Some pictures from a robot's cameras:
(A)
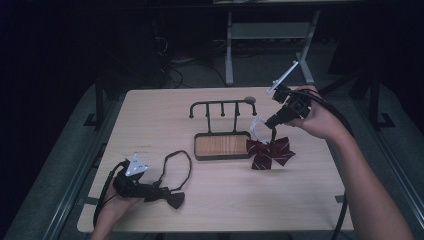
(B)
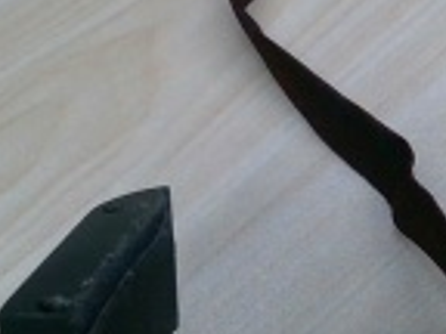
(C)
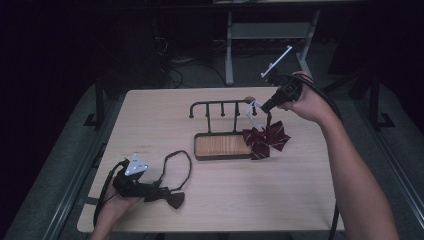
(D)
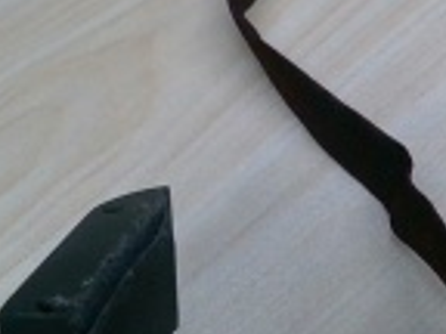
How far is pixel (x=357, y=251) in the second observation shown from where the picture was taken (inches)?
6
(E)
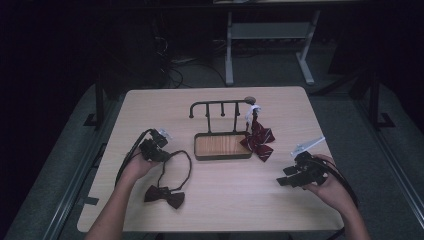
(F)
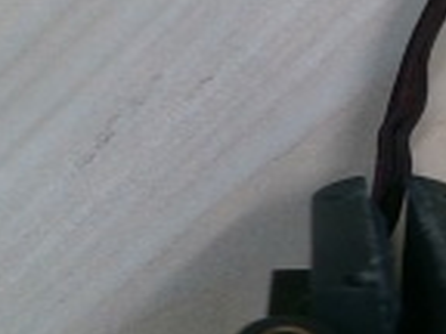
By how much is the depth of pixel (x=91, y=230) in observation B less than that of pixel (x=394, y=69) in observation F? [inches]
1
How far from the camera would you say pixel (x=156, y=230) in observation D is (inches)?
4
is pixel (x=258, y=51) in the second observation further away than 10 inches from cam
nope
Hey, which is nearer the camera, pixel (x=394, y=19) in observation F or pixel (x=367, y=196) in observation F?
pixel (x=367, y=196) in observation F
